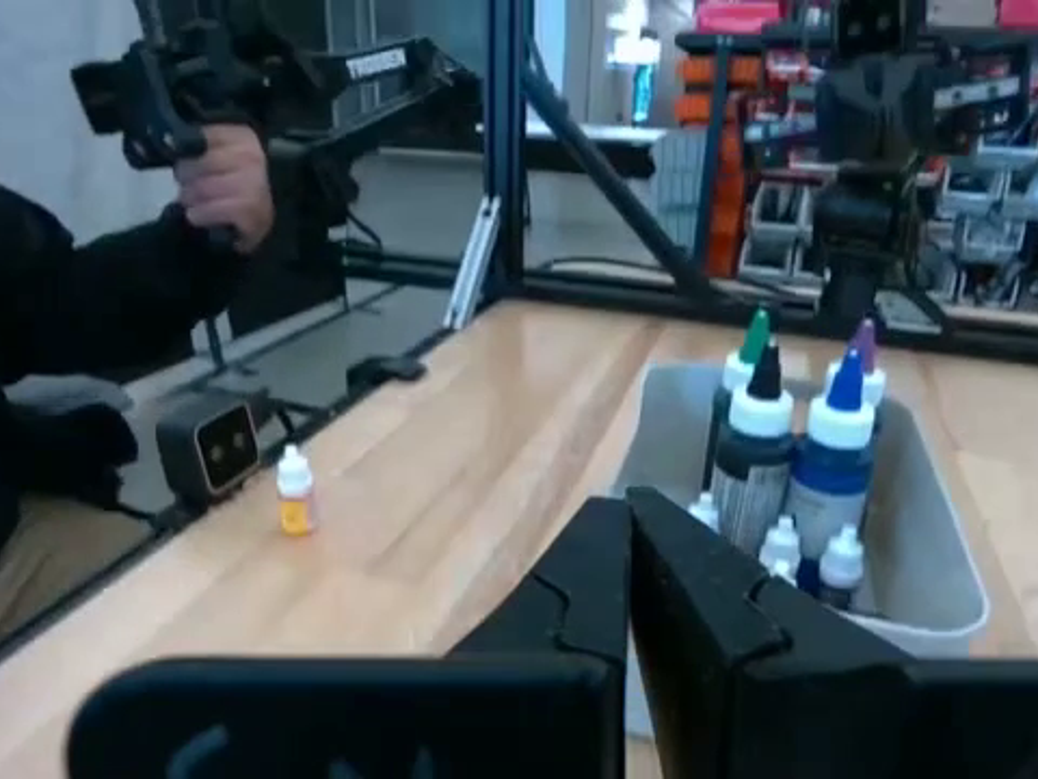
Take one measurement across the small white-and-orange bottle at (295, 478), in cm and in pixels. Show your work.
Actual size: about 4.8 cm
Opposite edges: (293, 446), (299, 534)
Apparent size = sqrt((299 - 293)^2 + (534 - 446)^2) = 88 px
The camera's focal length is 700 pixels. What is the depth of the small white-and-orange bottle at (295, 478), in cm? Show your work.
Depth = focal length * actual size / apparent size = 700 * 4.8 / 88 = 38.2 cm
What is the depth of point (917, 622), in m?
0.279
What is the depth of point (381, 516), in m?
0.390
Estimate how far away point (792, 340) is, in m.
0.671
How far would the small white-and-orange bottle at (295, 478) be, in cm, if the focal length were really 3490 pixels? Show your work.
Depth = focal length * actual size / apparent size = 3490 * 4.8 / 88 = 190.4 cm
